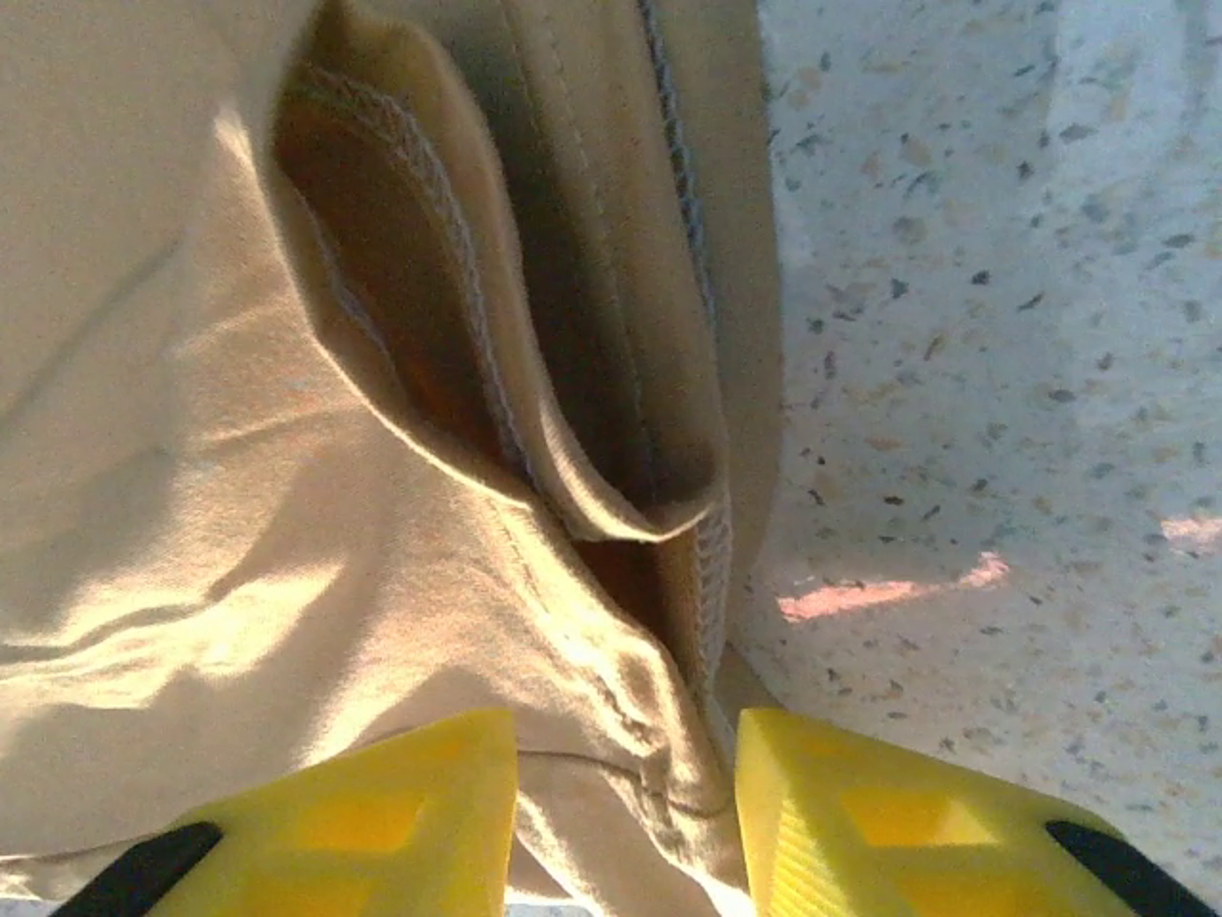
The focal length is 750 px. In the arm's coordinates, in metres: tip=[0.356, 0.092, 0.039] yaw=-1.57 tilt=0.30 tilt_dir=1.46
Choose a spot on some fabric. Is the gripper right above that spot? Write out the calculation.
Fabric: at (375, 463)
Spot straight below the gripper: (650, 682)
Offset right in the image ≈ -0.049 m
Offset up in the image ≈ 0.022 m
Image right, in the arm's axes = (cos(yaw), sin(yaw)) = (cos(-1.57), sin(-1.57)) = (0.001, -1.000)
Image up, in the arm's axes = (-sin(yaw), cos(yaw)) = (1.000, 0.001)
Move = offset right × image right + offset up × image up = -0.049 × (0.001, -1.000) + 0.022 × (1.000, 0.001) = (0.022, 0.049) m
Goal = tip + move = (0.356, 0.092) + (0.022, 0.049) = (0.378, 0.141) m
Distance to move = √(0.022² + 0.049²) = 0.054 m
Lined up (within 0.02 m)? 0.054 ≥ 0.02, so no
